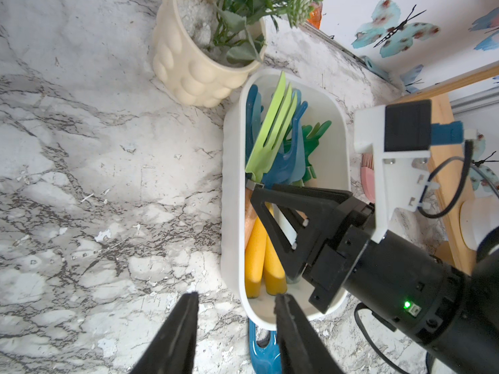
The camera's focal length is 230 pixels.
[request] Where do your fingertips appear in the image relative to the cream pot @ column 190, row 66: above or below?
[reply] Below
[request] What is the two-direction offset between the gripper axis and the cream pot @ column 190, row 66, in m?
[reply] Left by 0.039 m, up by 0.080 m
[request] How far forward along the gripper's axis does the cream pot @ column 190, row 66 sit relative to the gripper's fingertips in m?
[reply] 0.147 m
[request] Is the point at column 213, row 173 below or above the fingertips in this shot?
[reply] Above
